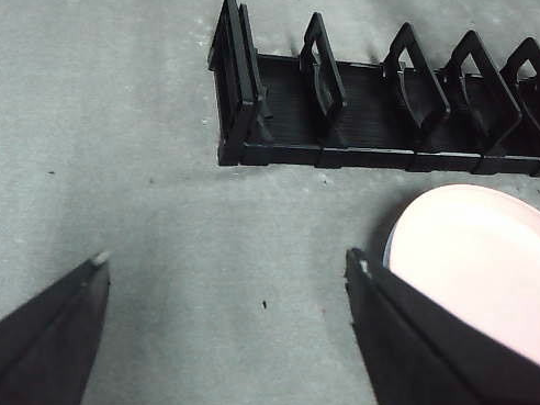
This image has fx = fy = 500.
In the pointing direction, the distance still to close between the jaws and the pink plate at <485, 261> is 234mm.
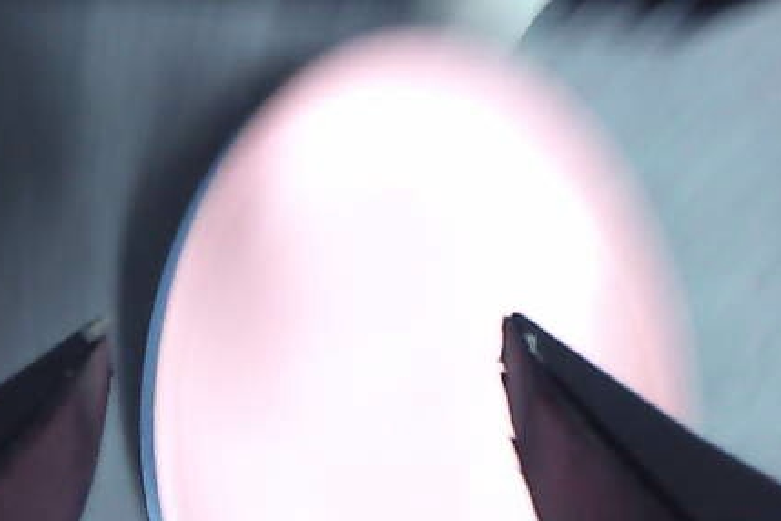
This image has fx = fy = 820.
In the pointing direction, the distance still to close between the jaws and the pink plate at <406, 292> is 132mm.
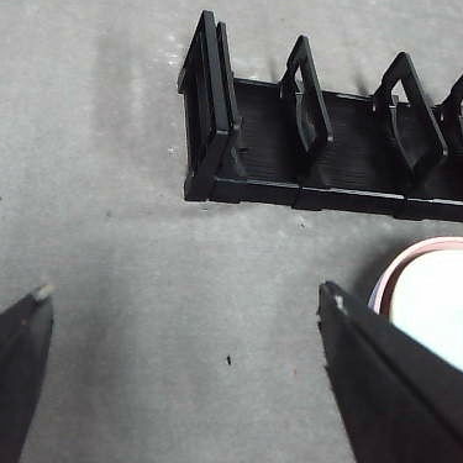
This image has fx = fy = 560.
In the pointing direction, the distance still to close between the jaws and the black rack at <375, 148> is 337mm.
